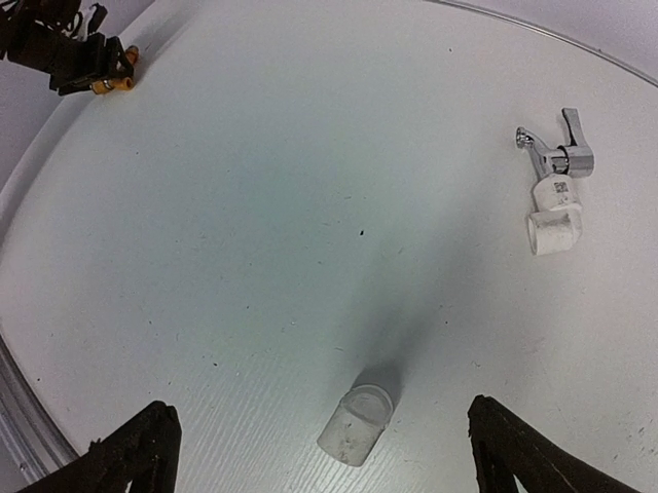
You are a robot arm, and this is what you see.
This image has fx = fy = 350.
Should a person facing the camera turn left to look at the white elbow fitting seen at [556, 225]?
yes
Hooking the white elbow fitting and towing it leftward across the picture would take it which way, away from the centre or toward the centre?
toward the centre
Suppose the silver tap stays put and the gripper edges left from the camera's view. Does the gap between them shrink?
no
